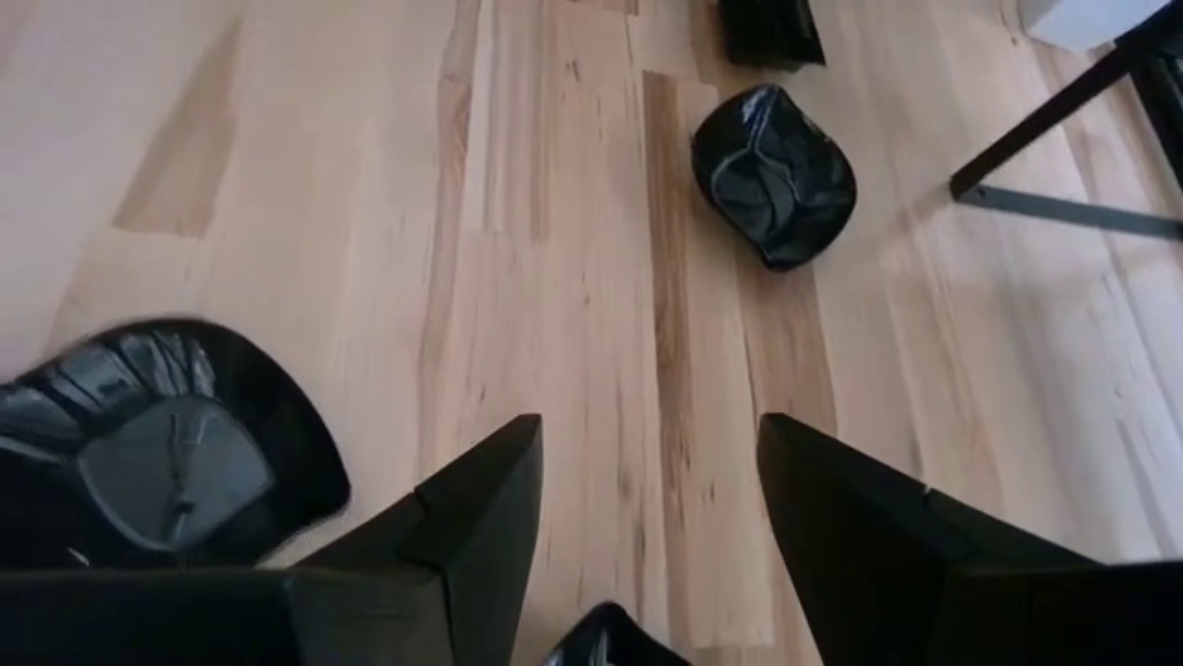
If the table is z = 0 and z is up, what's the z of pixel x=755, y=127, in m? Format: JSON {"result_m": 0.027}
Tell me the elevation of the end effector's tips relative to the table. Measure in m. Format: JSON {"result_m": 0.132}
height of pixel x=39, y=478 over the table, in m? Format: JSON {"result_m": 0.016}
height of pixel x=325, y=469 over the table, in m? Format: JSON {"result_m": 0.022}
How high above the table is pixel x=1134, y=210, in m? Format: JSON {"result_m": 0.000}
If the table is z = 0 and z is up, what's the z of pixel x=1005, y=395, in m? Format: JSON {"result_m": 0.000}
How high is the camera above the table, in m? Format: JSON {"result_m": 0.233}
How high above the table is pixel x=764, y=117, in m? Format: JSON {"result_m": 0.027}
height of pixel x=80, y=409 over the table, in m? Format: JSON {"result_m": 0.017}
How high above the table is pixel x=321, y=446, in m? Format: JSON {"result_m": 0.022}
